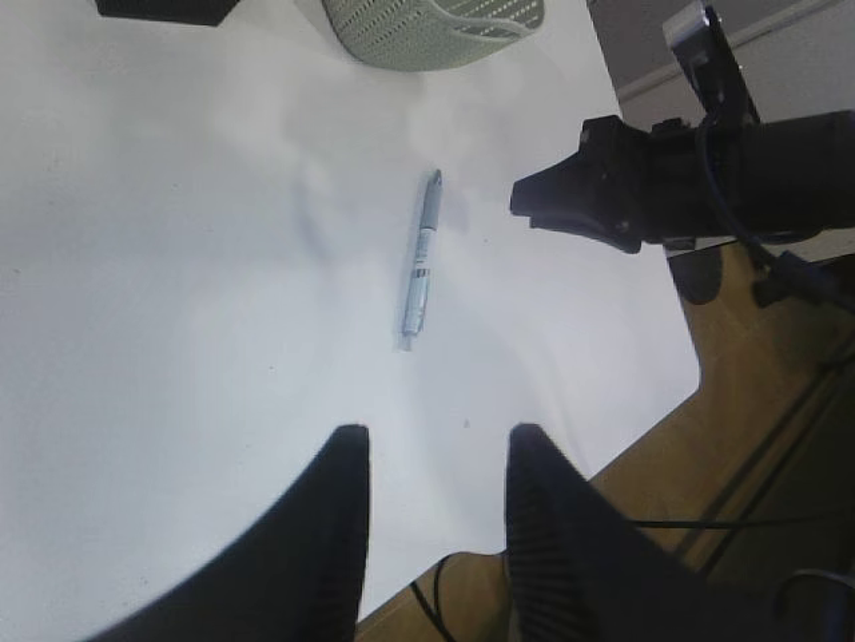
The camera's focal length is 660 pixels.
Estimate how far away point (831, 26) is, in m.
1.238
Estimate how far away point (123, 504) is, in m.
0.314
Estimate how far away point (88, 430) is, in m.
0.311
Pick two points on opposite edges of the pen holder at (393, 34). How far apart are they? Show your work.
Actual size ~ 14.1 cm
Opposite edges: (337, 35), (527, 35)
Size in pixels = 527 - 337 = 190 px
